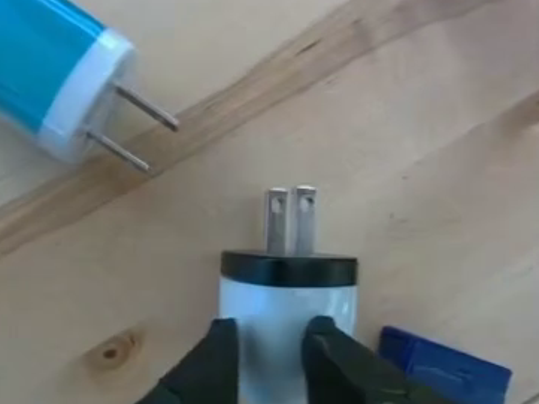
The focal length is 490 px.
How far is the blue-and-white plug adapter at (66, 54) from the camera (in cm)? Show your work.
True size ≈ 2.7 cm
Endpoints: (17, 126), (93, 16)
Apparent size = √((93 − 17)² + (126 − 16)²) = 134 px
Depth = focal length × true size / apparent size = 490 × 2.7 / 134 = 9.9 cm
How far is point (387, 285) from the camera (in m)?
0.141
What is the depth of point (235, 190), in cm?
13.2
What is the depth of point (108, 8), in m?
0.123
